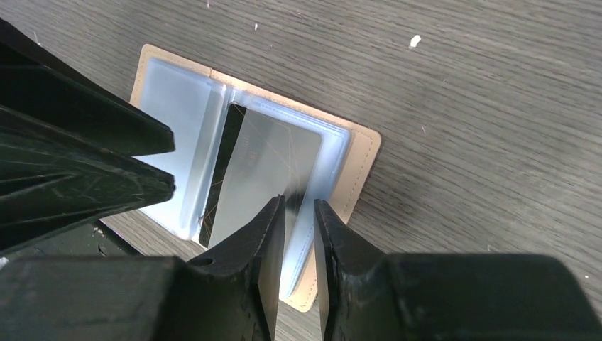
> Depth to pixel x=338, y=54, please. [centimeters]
It's roughly 14.4 centimeters from the lens.
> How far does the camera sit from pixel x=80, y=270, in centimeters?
I'd estimate 3.3 centimeters.
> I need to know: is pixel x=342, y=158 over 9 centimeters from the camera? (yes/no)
yes
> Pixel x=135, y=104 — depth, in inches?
7.8 inches or so.
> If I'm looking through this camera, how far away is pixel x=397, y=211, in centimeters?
The depth is 14.3 centimeters.
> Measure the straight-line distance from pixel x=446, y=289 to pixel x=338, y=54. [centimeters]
Around 13.1 centimeters, point to point.
